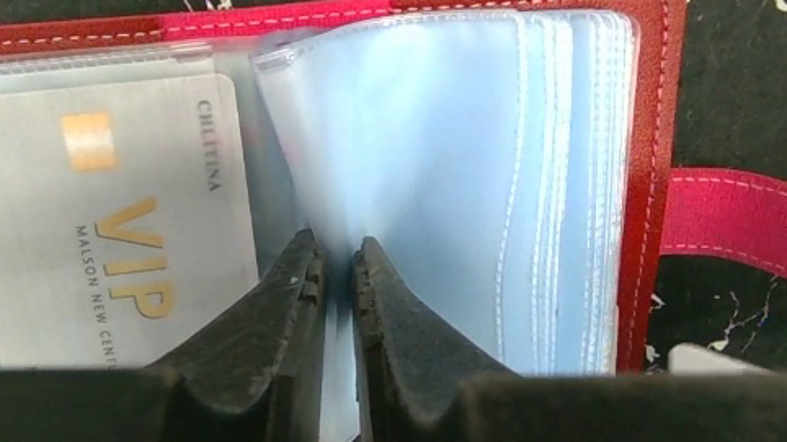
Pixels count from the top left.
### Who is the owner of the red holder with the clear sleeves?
The photo cannot show that.

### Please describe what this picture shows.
A dark two-fingered gripper is positioned over the clear plastic sleeves of an open red card holder, which has a pale VIP card on its left side and lies on a dark surface with white marks.

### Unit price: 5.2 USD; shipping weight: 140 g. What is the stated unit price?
5.2 USD

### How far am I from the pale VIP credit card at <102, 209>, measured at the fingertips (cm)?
Looks like 4.8 cm.

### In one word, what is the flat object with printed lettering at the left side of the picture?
Card

